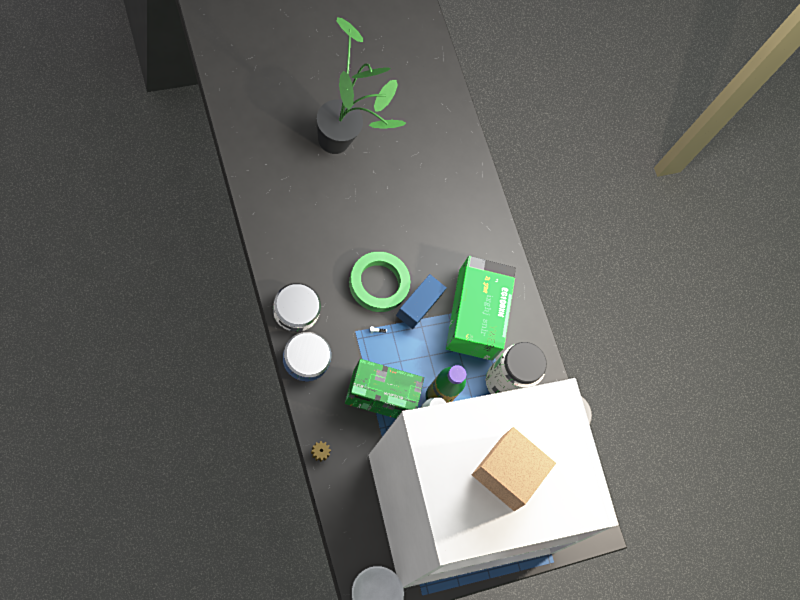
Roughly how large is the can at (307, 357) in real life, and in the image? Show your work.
Physical size ≈ 8.8 cm
Edges: (307, 332), (307, 380)
Size in the image = 380 - 332 = 48 px
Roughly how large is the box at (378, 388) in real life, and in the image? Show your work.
Physical size ≈ 12.3 cm
Edges: (351, 380), (418, 400)
Size in the image = sqrt((418 - 351)^2 + (400 - 380)^2) = 70 px
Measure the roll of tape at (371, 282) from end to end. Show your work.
Physical size ≈ 11.3 cm
Edges: (349, 282), (409, 282)
Size in the image = 409 - 349 = 60 px
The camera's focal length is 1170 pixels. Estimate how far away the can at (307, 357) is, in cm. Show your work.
Depth = focal length * physical size / size in the image = 1170 * 8.8 / 48 = 214.5 cm
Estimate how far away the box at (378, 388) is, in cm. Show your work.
Depth = focal length * physical size / size in the image = 1170 * 12.3 / 70 = 205.6 cm
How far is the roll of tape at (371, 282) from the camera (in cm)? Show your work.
Depth = focal length * physical size / size in the image = 1170 * 11.3 / 60 = 220.3 cm
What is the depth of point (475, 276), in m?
2.163
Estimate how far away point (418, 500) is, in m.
1.798
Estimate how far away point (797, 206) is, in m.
3.553
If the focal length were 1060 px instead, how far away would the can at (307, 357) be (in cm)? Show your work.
Depth = focal length * physical size / size in the image = 1060 * 8.8 / 48 = 194.3 cm
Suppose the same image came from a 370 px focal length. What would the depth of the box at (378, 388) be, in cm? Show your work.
Depth = focal length * physical size / size in the image = 370 * 12.3 / 70 = 65.0 cm
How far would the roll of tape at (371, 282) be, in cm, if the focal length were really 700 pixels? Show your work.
Depth = focal length * physical size / size in the image = 700 * 11.3 / 60 = 131.8 cm
